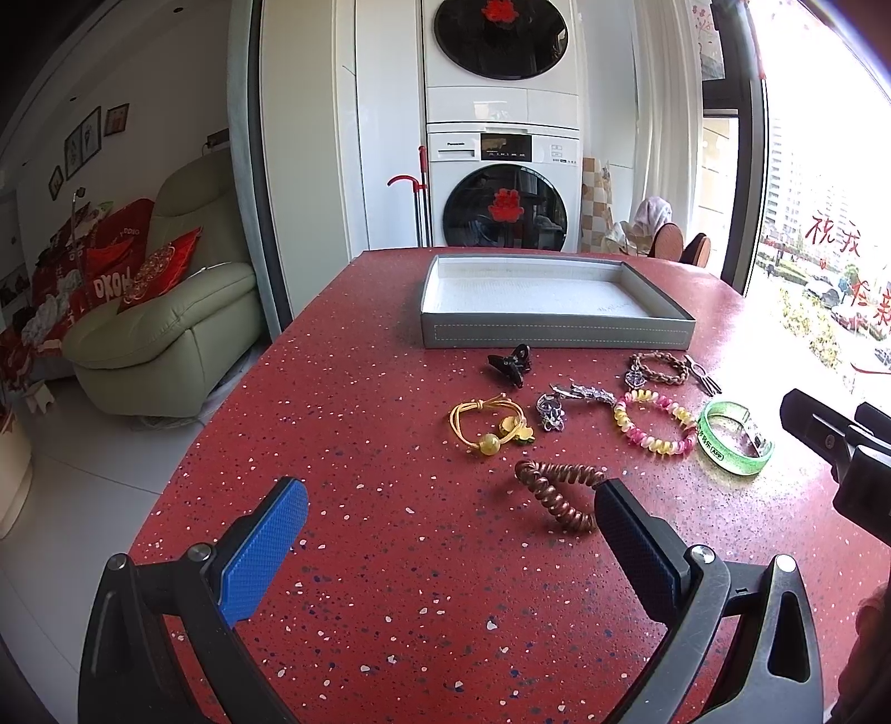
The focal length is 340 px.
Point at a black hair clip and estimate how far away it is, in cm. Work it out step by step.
Position in the image: (515, 365)
Edges: (509, 354), (520, 388)
Size in pixels = √((520 - 509)² + (388 - 354)²) = 36 px
Actual size ≈ 2.9 cm
Depth = focal length × actual size / size in pixels = 340 × 2.9 / 36 = 27.4 cm
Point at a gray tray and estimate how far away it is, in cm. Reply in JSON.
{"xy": [478, 300], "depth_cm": 41.3}
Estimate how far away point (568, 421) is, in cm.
23.8
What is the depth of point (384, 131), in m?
1.050
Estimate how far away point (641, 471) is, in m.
0.194
